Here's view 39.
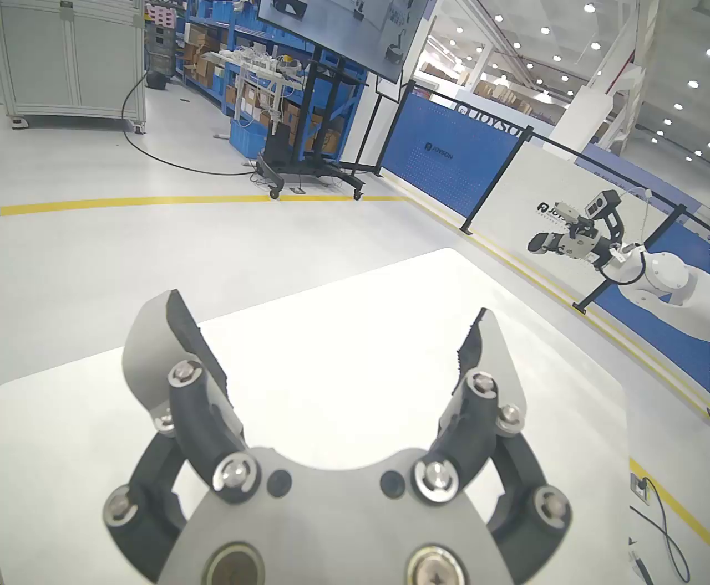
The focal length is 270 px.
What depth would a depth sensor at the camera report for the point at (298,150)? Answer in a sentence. The point at (298,150) appears at a camera distance of 8.0 feet.
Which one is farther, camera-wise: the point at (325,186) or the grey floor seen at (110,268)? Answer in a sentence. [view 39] In terms of distance to the camera, between the point at (325,186) and the grey floor seen at (110,268) the larger belongs to the point at (325,186).
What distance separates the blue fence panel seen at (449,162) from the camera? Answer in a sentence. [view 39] Judging by eye, the blue fence panel seen at (449,162) is 10.1 feet from the camera.
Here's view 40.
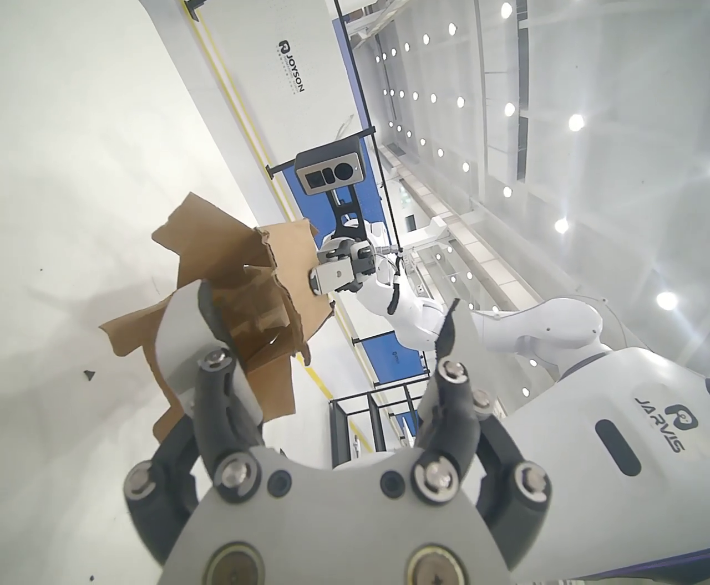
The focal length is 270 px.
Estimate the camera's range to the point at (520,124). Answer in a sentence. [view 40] The distance from the camera to the point at (520,124) is 14.1 feet.
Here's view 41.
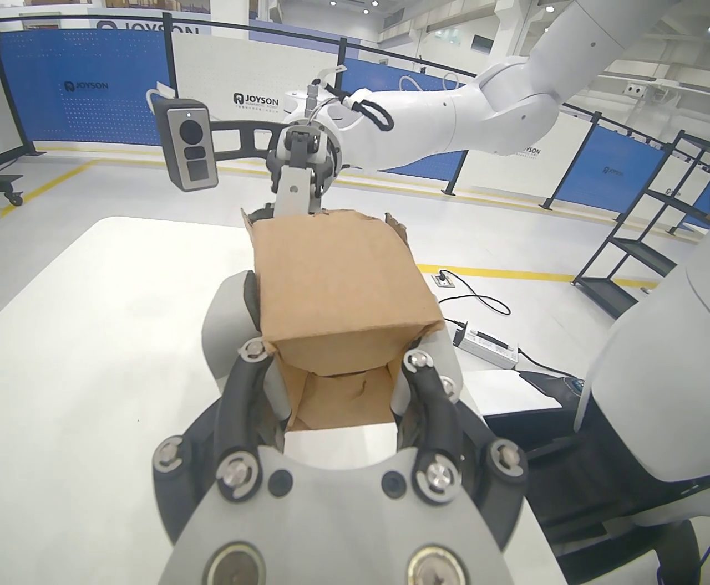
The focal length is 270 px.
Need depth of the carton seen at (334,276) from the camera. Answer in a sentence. The carton seen at (334,276) lies at roughly 0.3 feet from the camera.
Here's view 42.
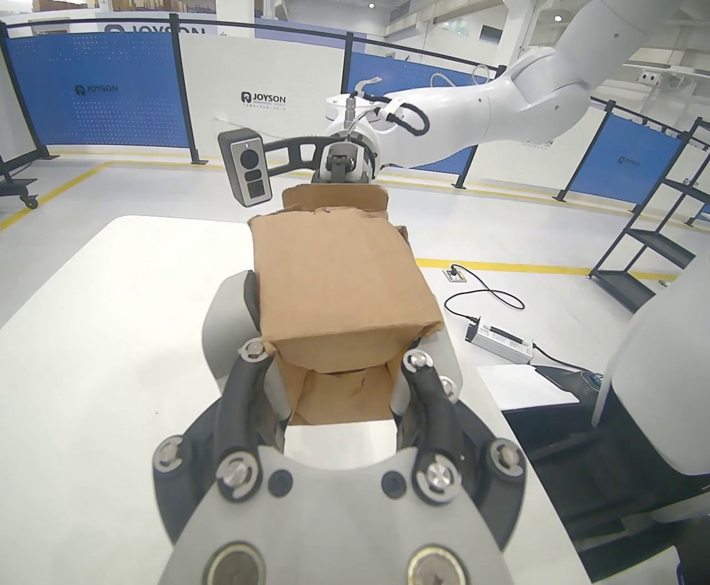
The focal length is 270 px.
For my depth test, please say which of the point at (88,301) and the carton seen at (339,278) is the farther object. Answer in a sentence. Of the point at (88,301) and the carton seen at (339,278), the more remote from the camera is the point at (88,301).
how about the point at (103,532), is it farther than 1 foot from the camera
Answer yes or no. no
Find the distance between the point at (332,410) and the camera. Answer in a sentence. The image puts the point at (332,410) at a depth of 0.4 feet.
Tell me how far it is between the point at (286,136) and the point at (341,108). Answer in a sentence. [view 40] Going straight from the point at (286,136) to the point at (341,108) covers 2.0 feet.
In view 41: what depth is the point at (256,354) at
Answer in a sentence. The estimated depth of the point at (256,354) from the camera is 0.3 feet.
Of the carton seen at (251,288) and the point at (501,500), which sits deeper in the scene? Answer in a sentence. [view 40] Out of the carton seen at (251,288) and the point at (501,500), the one further from the camera is the carton seen at (251,288).
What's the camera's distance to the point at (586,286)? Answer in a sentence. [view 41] The camera sees the point at (586,286) at a depth of 6.0 feet.
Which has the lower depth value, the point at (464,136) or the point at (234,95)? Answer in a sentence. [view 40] Of the point at (464,136) and the point at (234,95), the shallower in depth is the point at (234,95).
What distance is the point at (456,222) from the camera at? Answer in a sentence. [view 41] The image puts the point at (456,222) at a depth of 8.2 feet.
